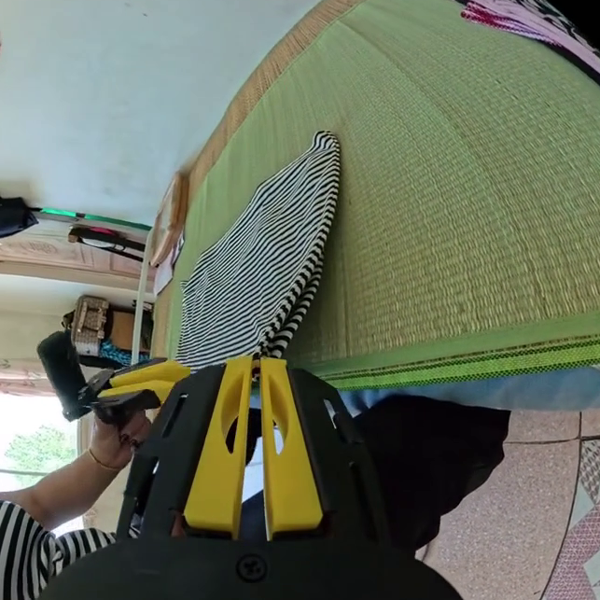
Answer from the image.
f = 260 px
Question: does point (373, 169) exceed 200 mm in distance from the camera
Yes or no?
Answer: Yes

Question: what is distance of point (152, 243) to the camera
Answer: 133.3 cm from the camera.

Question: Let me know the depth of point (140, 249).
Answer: Around 151.9 cm.

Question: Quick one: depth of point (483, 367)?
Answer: Looks like 17.1 cm.

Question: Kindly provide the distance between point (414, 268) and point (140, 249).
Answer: approx 173.4 cm

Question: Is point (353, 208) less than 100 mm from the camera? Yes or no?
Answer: No

